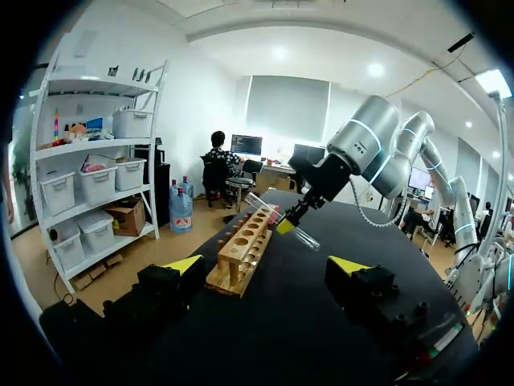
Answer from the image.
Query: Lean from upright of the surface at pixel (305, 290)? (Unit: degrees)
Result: 90
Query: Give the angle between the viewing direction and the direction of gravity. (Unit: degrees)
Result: 75
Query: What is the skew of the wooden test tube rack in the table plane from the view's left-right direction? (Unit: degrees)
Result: 72
